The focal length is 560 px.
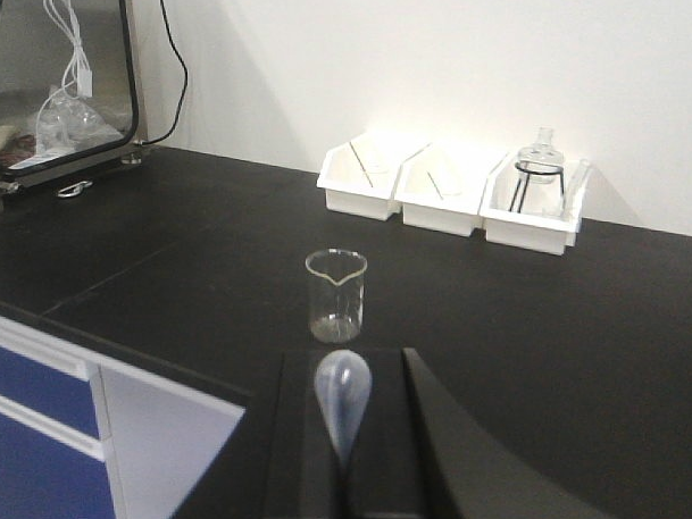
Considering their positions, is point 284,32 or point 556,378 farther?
point 284,32

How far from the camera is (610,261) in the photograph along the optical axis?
949 mm

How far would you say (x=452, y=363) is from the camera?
0.68m

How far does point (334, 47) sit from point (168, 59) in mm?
471

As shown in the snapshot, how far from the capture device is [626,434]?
0.58 m

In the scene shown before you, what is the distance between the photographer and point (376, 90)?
47.96 inches

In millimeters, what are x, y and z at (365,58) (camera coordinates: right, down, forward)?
(42, -434, 1200)

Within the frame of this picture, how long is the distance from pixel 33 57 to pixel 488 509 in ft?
4.25

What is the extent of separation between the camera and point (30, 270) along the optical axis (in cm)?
86.7

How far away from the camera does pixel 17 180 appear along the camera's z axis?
1064 mm

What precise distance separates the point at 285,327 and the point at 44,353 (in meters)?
0.34

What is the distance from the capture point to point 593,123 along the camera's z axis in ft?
3.48

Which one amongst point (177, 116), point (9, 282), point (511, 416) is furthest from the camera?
point (177, 116)

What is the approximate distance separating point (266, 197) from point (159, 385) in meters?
0.60

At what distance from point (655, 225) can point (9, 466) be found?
4.100 feet

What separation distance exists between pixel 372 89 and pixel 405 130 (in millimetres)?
115

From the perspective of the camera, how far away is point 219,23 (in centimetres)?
131.5

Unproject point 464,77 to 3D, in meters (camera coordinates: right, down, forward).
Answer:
(0.239, -0.368, 1.128)

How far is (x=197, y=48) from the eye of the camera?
1.37 m

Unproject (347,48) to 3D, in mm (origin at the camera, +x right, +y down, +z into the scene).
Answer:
(3, -459, 1208)

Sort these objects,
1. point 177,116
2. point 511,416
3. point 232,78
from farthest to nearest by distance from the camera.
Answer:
point 177,116, point 232,78, point 511,416

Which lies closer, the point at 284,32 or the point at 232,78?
the point at 284,32

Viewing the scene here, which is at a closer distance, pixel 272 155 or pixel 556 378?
pixel 556 378
